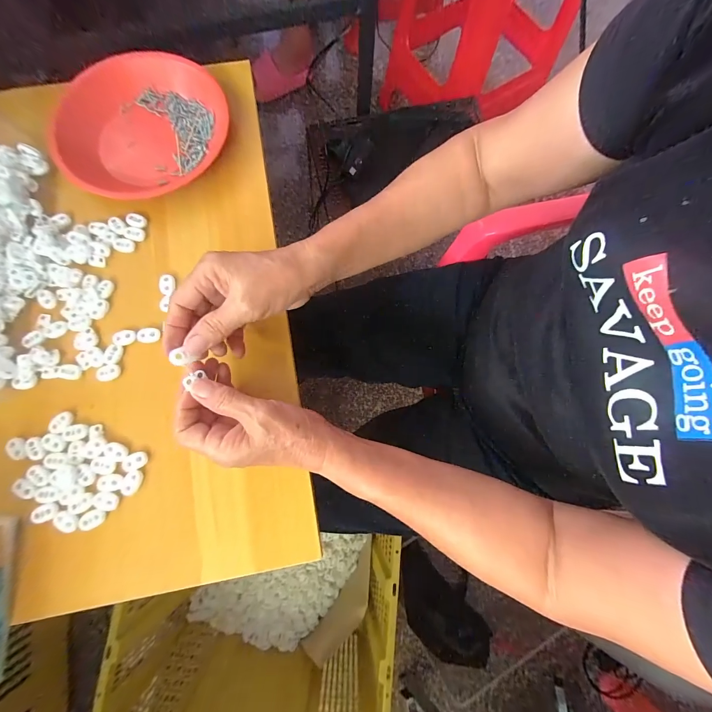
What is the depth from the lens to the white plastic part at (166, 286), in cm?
33.9
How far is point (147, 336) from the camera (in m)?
0.325
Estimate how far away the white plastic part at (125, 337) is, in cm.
32.7
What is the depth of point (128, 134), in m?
0.358
